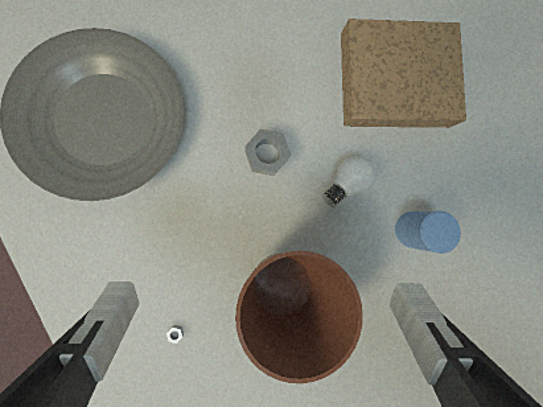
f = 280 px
Question: What is the distance between the camera and the bulb at (352, 180)? Report lengths in millimeters.
Answer: 252 mm.

Question: What is the distance between the camera and the nut at (274, 142)? Report lengths in millimeters.
Answer: 264 mm.

Question: What is the distance between the camera and the cylinder at (428, 231)? Report lengths in millimeters.
Answer: 246 mm.

Question: What is the distance between the camera and the plate at (91, 114)? Report lengths in millimeters.
Answer: 256 mm.

Question: What is the distance between the camera and the box at (402, 74)? Report lengths in millimeters.
Answer: 270 mm.

